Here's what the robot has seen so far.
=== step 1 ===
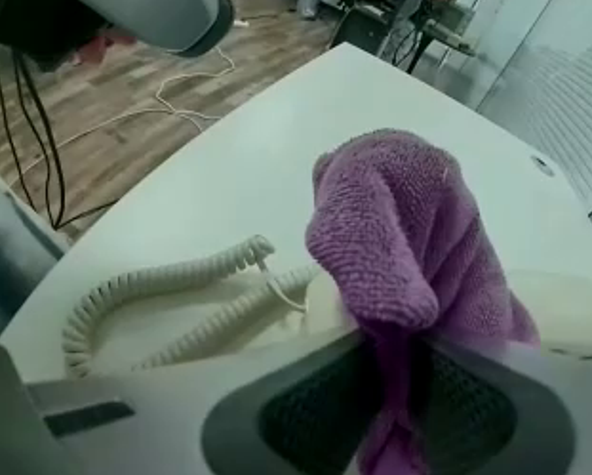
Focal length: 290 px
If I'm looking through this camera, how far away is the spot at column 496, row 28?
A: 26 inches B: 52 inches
B
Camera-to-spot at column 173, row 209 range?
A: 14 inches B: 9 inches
B
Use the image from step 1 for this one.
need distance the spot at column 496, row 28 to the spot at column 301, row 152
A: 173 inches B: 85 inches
B
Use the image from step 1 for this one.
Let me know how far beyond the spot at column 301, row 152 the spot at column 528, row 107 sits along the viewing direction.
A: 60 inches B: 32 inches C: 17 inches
C
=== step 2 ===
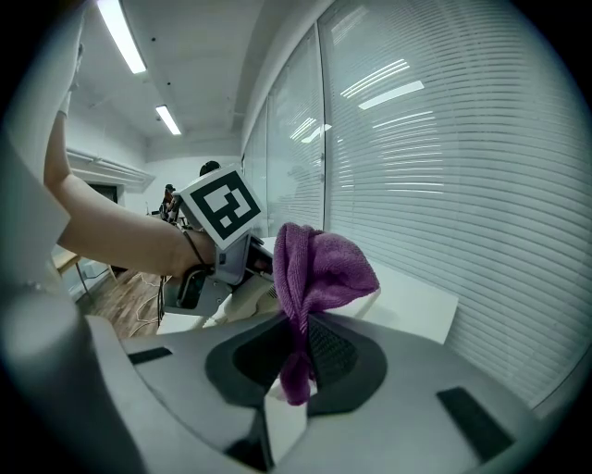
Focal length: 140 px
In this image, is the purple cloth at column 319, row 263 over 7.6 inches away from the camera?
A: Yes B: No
B
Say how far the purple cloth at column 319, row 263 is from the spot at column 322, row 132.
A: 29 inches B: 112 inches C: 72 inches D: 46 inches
A
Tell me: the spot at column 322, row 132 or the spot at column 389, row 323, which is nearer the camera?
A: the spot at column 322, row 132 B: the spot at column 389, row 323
B
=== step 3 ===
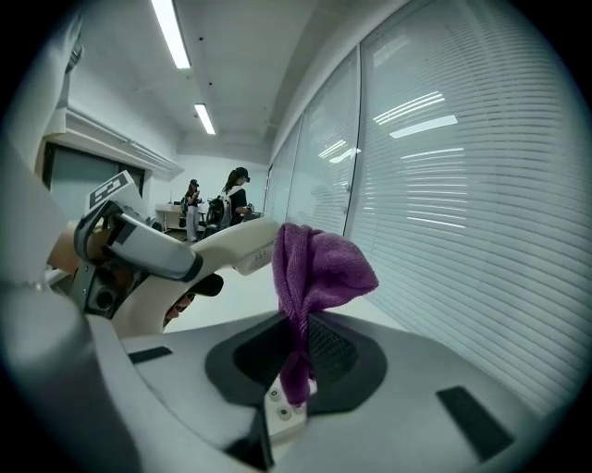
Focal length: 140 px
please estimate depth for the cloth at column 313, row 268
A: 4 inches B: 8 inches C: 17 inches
A
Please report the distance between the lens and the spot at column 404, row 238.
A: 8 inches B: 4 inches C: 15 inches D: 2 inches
C
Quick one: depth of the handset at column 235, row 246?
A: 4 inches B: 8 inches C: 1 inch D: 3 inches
A
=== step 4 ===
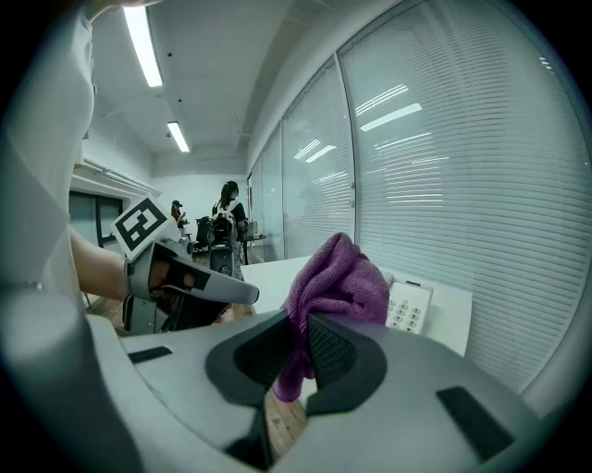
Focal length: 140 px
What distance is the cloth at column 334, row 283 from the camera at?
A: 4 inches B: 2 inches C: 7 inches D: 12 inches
A
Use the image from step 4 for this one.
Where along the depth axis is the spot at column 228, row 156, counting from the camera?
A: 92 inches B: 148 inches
B
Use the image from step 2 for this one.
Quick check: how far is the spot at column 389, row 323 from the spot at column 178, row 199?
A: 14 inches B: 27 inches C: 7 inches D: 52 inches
A
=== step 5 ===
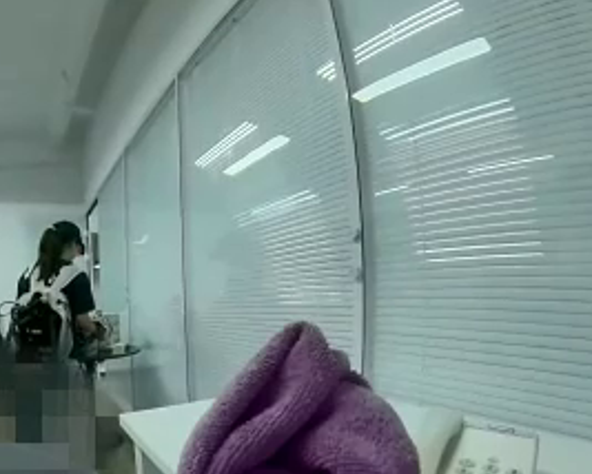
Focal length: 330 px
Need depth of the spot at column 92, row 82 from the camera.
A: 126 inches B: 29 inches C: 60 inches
A
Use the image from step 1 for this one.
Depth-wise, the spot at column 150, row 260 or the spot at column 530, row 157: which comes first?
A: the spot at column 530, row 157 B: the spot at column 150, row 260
B
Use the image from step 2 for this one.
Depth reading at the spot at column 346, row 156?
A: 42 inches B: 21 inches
B
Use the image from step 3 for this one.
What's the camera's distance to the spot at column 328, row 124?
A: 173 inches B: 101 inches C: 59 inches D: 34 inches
D
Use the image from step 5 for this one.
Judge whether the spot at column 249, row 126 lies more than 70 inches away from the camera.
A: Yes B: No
B
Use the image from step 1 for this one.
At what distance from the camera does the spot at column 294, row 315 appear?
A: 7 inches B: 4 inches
A
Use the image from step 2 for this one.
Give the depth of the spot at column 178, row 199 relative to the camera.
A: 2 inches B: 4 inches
B
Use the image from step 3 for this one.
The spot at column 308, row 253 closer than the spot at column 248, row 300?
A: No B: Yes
B
